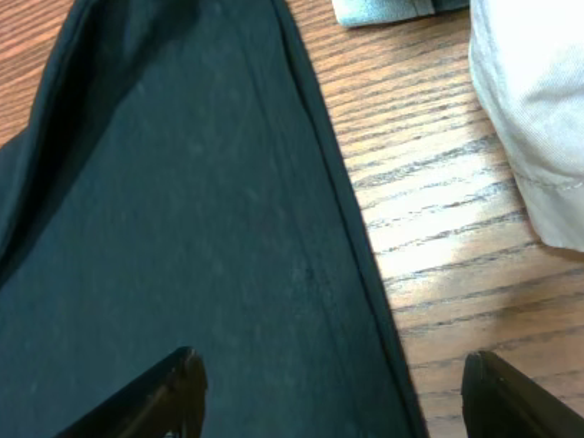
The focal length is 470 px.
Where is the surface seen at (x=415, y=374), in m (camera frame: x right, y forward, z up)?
(0.043, 0.160, -0.054)

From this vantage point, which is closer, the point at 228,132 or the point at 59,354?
the point at 228,132

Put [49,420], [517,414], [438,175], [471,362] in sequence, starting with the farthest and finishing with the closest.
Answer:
[49,420], [438,175], [471,362], [517,414]

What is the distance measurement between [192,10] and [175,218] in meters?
0.090

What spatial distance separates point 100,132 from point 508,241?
0.179 metres

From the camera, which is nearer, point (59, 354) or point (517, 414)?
point (517, 414)

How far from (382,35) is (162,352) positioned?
15.5 cm

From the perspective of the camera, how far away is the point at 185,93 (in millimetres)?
202

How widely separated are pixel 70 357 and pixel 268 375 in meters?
0.096

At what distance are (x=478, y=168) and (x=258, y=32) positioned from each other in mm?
104

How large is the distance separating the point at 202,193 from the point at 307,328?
7.0 centimetres

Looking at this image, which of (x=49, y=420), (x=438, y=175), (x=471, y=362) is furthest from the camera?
(x=49, y=420)

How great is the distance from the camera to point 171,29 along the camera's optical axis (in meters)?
0.206

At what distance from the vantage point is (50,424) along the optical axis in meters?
0.218

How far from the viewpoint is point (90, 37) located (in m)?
0.215

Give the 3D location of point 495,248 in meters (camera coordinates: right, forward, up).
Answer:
(0.069, 0.152, -0.010)

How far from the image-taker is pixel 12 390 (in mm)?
227

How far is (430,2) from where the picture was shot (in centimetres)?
15.3

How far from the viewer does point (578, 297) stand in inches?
5.56

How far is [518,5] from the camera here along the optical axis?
0.314ft

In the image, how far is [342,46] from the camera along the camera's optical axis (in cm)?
17.6

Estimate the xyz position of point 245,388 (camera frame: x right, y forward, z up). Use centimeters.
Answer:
(-1.7, 18.3, -6.5)

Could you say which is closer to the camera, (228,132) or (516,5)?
(516,5)
